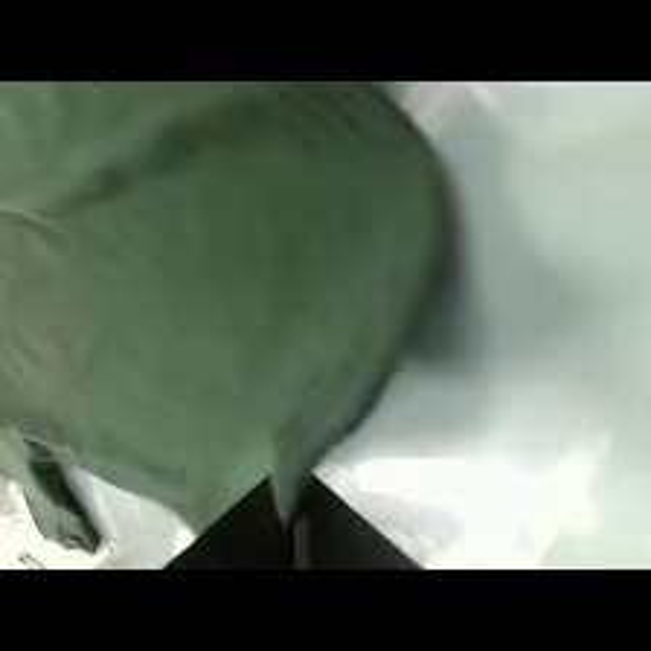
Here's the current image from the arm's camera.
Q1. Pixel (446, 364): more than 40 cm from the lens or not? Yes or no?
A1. no

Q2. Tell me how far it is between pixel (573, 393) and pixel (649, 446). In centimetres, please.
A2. 1.9 cm

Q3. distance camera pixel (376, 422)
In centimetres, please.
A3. 21.1 cm

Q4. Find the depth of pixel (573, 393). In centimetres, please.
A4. 15.4 cm

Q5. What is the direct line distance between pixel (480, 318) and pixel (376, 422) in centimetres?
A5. 5.9 cm

